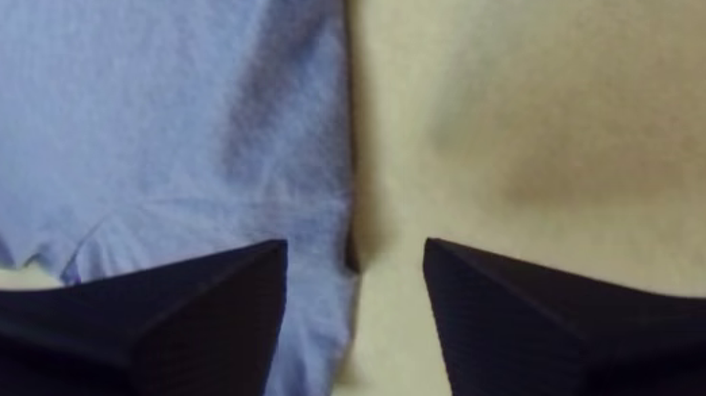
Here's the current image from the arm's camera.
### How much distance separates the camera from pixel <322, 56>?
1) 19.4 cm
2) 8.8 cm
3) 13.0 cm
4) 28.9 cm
3

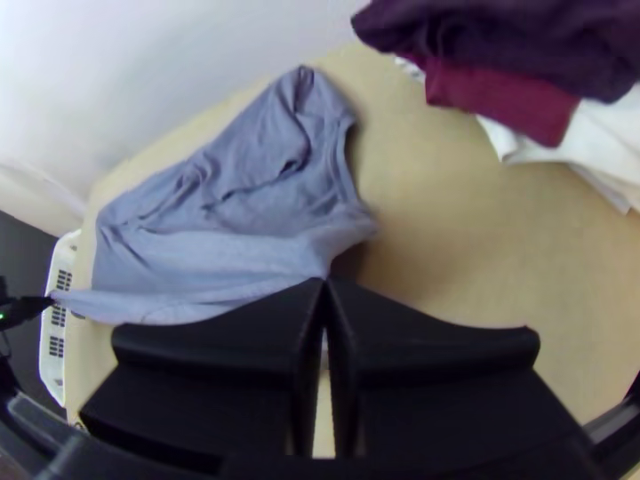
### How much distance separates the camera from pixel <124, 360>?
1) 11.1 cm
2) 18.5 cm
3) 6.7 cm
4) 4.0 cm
4

